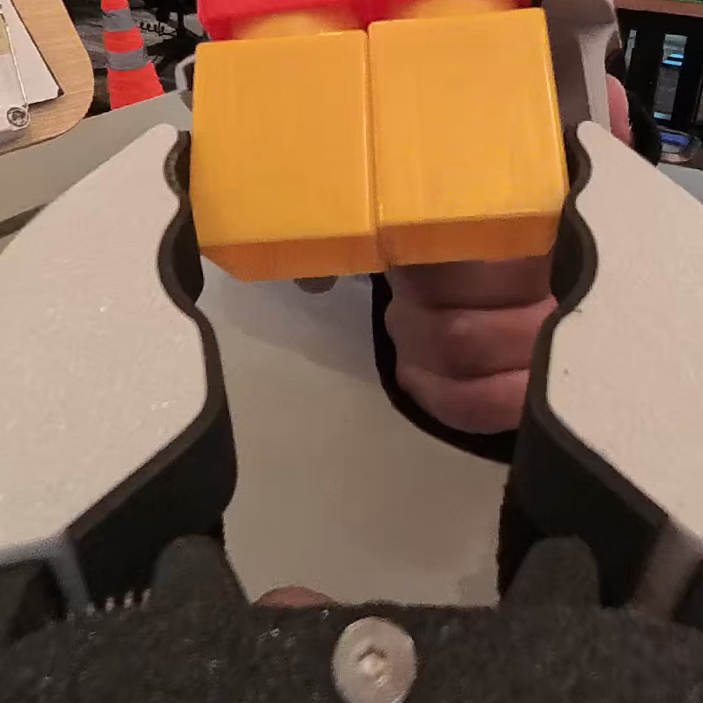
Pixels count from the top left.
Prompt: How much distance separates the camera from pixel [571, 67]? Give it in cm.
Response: 15 cm.

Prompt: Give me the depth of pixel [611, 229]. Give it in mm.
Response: 94 mm.

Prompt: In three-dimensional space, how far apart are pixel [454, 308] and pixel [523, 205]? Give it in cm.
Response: 9 cm.

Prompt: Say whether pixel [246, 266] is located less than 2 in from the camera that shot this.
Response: No.

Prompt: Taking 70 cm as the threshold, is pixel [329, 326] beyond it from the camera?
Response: No.

